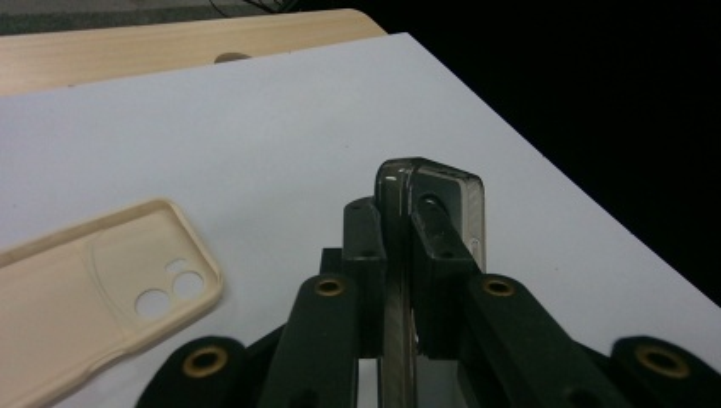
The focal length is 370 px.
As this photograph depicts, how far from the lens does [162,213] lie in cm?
24.3

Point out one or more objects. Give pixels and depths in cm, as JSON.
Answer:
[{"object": "cream phone case", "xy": [94, 298], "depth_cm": 20.2}]

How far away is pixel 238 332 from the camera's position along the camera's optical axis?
21.7 cm

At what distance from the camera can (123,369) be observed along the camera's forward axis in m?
0.188

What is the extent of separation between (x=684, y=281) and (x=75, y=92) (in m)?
0.585

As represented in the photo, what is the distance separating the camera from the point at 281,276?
247 mm

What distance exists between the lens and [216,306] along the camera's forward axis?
221 mm

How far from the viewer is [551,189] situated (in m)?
0.402

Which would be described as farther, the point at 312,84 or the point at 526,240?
the point at 312,84

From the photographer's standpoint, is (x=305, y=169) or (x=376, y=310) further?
(x=305, y=169)

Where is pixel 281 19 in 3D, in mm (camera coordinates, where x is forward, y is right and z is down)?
(467, -100, -235)

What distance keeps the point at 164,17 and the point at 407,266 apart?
1.679 metres

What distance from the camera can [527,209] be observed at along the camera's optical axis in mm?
370

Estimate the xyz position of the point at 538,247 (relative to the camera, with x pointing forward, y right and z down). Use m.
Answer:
(0.344, 0.166, 0.040)

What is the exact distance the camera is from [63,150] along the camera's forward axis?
24.7 cm

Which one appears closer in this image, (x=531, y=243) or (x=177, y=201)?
(x=177, y=201)

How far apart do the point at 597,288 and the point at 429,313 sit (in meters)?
0.334

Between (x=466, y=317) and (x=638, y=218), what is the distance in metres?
0.936
